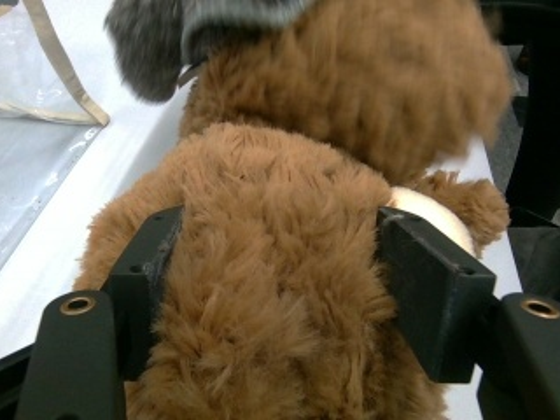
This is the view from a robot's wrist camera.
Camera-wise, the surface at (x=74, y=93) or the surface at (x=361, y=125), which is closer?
the surface at (x=361, y=125)

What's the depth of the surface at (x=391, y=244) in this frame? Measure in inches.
roughly 3.7 inches

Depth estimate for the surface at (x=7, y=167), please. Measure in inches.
roughly 10.3 inches

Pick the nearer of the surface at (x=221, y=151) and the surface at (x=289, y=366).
the surface at (x=289, y=366)

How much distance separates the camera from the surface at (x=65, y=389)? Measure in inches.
roughly 1.9 inches

